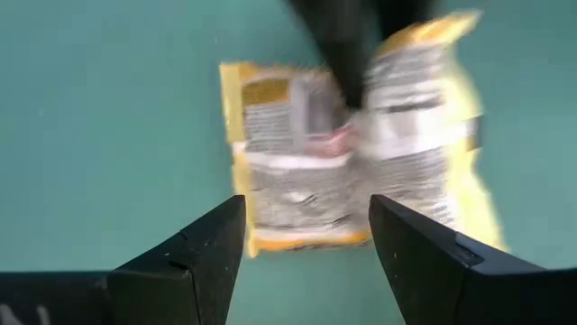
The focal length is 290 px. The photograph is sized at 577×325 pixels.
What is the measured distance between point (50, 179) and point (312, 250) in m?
0.202

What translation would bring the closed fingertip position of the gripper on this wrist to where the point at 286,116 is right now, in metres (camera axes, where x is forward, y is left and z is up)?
(0.045, 0.011, 0.043)

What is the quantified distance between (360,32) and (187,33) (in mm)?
126

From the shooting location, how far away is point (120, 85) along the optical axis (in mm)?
207

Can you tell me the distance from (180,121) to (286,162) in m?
0.087

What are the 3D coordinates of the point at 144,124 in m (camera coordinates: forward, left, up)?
(0.206, 0.099, 0.027)

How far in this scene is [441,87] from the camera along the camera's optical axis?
0.422ft

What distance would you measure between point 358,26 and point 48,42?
226mm

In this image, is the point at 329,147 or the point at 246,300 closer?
the point at 329,147

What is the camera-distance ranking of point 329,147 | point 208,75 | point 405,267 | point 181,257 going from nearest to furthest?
point 181,257 < point 405,267 < point 329,147 < point 208,75

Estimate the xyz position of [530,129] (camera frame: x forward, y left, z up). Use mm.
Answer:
(169, -142, 19)

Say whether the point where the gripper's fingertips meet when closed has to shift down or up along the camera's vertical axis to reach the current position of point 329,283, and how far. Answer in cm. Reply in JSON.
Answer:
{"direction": "down", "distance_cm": 6.0}

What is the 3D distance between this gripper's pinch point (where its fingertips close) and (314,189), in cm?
5.4

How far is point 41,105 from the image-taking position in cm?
21.7

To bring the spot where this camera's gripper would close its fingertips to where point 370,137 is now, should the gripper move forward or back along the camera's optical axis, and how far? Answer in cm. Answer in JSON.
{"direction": "forward", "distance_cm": 3.0}

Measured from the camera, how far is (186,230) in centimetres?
7.6

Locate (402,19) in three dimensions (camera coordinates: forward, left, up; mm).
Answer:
(142, -56, 69)

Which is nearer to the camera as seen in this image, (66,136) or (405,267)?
(405,267)

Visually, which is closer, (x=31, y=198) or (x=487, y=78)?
(x=487, y=78)

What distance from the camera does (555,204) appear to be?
170 mm

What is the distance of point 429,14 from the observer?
140 mm

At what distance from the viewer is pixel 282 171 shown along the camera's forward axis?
16.3cm

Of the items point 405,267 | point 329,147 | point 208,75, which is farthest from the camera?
point 208,75

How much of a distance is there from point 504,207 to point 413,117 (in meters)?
0.098

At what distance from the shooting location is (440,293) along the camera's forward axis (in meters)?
0.069

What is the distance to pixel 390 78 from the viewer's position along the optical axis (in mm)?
131

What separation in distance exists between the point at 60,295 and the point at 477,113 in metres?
0.202
